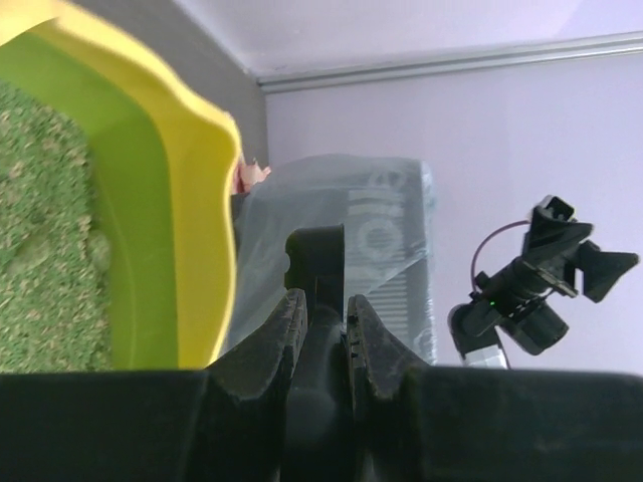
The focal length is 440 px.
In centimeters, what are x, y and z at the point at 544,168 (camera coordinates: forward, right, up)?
(86.9, 45.2, 14.8)

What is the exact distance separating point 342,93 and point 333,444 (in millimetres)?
930

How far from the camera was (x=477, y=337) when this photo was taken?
1.959 ft

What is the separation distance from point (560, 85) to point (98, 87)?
86.4 cm

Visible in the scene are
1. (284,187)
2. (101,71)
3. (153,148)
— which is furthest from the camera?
(284,187)

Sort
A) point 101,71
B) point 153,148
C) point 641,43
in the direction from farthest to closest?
point 641,43 > point 153,148 > point 101,71

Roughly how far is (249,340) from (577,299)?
3.111 feet

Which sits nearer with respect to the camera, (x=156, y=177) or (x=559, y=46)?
(x=156, y=177)

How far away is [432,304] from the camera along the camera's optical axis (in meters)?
0.380

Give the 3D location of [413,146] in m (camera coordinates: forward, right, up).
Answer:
(0.911, 0.194, 0.200)

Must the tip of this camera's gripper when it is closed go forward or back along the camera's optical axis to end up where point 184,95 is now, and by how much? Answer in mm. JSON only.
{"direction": "forward", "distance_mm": 137}

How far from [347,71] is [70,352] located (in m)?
0.767

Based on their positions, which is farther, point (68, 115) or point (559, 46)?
point (559, 46)

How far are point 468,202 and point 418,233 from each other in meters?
0.552

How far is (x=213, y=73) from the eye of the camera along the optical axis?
685 millimetres

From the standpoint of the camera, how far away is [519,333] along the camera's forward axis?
581 millimetres

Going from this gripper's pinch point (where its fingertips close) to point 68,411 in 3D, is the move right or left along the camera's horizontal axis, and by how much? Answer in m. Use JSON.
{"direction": "left", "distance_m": 0.020}

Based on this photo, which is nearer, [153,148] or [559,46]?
[153,148]

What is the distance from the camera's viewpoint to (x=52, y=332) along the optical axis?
0.323 metres

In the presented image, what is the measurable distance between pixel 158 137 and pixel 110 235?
97 mm

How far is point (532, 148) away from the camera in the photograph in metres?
0.871

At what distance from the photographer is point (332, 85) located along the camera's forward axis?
93.5cm

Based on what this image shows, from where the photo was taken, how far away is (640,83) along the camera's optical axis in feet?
2.726

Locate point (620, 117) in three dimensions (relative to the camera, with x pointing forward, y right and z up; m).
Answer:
(0.840, 0.592, 0.244)

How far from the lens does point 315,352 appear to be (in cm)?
9.7

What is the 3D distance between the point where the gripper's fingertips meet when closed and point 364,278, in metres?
0.242

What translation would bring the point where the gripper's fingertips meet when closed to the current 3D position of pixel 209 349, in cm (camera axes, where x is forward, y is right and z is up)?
(20.4, -9.1, -7.0)
